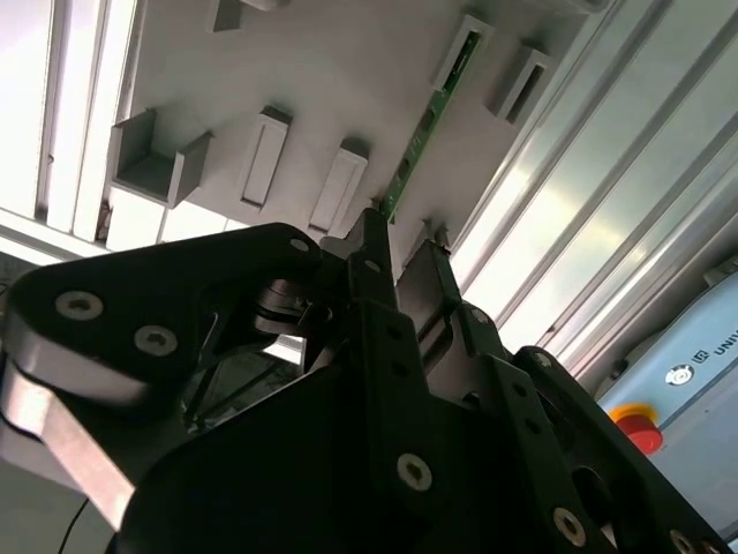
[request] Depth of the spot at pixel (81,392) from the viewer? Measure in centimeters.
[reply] about 6.7 centimeters
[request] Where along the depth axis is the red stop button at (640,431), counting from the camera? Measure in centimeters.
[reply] about 30.0 centimeters
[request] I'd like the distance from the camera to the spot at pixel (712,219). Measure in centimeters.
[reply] about 28.3 centimeters
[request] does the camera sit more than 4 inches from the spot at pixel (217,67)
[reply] yes
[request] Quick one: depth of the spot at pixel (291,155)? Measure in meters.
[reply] about 0.266 meters
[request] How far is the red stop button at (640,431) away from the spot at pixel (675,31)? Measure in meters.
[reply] about 0.239 meters
